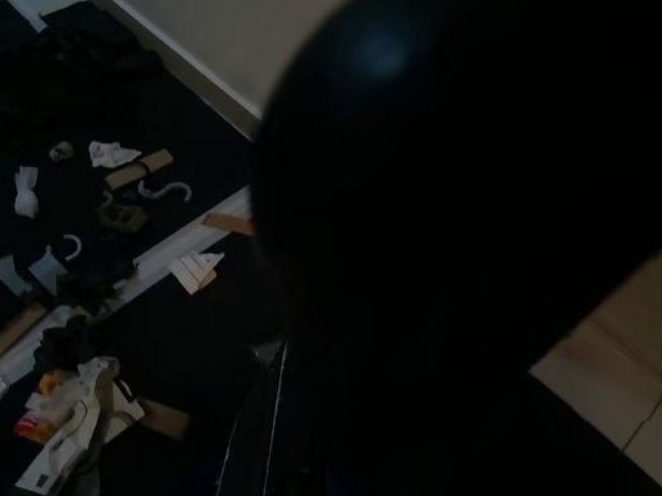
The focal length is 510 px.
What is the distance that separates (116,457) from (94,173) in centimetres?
53.9

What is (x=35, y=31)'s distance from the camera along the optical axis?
1.21m

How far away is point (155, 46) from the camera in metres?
1.13

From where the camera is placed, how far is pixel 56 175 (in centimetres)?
97.4

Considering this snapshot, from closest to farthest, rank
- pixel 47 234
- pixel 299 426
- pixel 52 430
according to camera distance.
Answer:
pixel 299 426
pixel 52 430
pixel 47 234

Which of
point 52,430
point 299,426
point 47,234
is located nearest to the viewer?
point 299,426

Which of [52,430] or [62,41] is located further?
[62,41]

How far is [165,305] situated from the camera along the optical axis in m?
0.83

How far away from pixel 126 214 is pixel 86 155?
7.85 inches

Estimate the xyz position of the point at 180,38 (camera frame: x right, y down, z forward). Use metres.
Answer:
(-0.310, -0.432, 1.022)

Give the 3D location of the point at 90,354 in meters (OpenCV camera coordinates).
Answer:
(-0.361, 0.160, 0.755)

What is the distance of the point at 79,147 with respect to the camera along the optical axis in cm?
101.4

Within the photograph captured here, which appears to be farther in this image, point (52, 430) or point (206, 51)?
point (206, 51)

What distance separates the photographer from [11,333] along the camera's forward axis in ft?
2.64

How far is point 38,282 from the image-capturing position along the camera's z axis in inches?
32.98

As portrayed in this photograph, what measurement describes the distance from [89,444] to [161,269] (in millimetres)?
291

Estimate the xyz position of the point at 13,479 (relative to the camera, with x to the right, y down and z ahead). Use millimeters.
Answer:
(-436, 317, 694)

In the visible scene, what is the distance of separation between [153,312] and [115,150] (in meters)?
0.38

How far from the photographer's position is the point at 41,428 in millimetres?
696

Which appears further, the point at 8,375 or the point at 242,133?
the point at 242,133

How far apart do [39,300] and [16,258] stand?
0.295 feet

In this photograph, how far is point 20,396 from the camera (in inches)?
29.63

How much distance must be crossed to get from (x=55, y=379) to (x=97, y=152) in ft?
1.56
